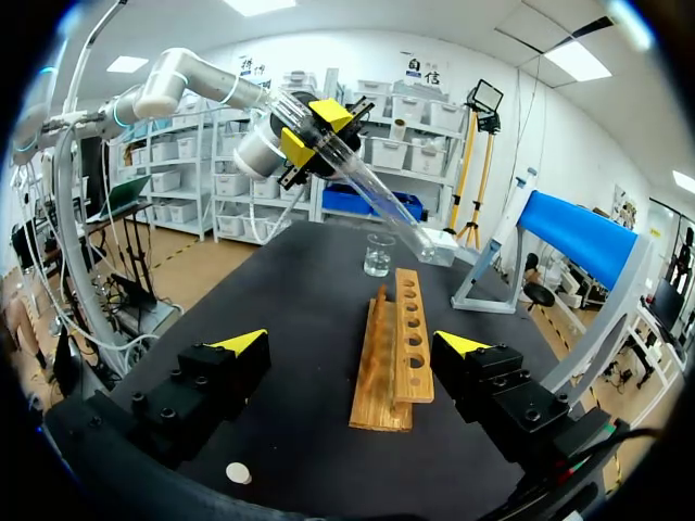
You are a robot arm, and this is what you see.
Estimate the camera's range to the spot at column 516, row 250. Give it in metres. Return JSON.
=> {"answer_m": 2.31}
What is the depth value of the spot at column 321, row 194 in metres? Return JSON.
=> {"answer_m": 1.90}
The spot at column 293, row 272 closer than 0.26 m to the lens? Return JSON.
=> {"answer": false}
